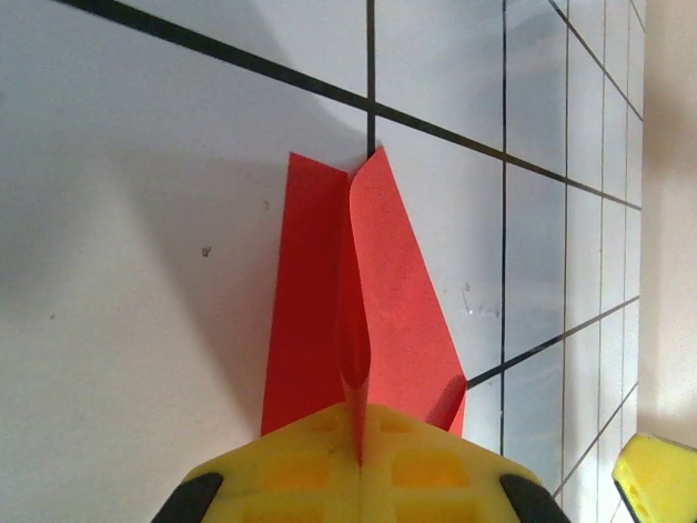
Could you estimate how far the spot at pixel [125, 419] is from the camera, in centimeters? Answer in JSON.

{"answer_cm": 8.0}

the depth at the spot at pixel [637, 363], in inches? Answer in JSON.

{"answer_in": 19.7}

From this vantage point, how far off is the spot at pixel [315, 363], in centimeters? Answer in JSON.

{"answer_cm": 11.6}

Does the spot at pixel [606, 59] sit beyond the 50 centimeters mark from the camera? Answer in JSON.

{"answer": false}

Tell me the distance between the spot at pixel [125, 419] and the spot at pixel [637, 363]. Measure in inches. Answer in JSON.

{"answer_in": 22.5}

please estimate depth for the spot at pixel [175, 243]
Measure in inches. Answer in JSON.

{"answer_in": 3.4}

